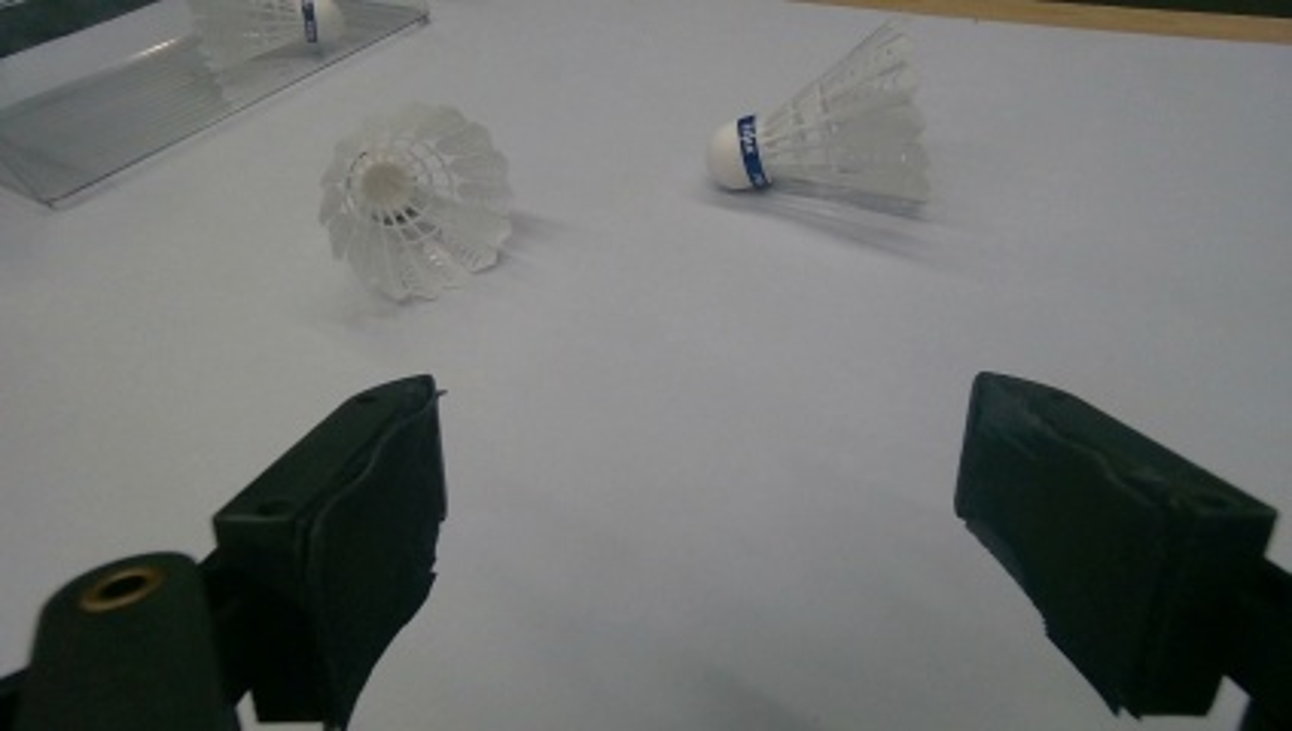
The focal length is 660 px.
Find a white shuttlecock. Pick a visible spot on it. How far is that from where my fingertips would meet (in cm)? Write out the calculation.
Where the fingertips would meet: pixel (697, 416), depth ≈ 11.2 cm
White shuttlecock: pixel (415, 214), depth ≈ 22.0 cm
Ahead = object depth - fingertip depth = 22.0 - 11.2 = 10.8 cm
Right of the fingertips ≈ -8.5 cm
Down from the fingertips ≈ -5.9 cm
Total distance = √(ahead² + right² + down²) = √(10.8² + (-8.5)² + (-5.9)²) = 15.0 cm
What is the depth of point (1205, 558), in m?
0.063
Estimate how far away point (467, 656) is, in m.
0.143
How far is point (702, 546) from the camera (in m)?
0.156
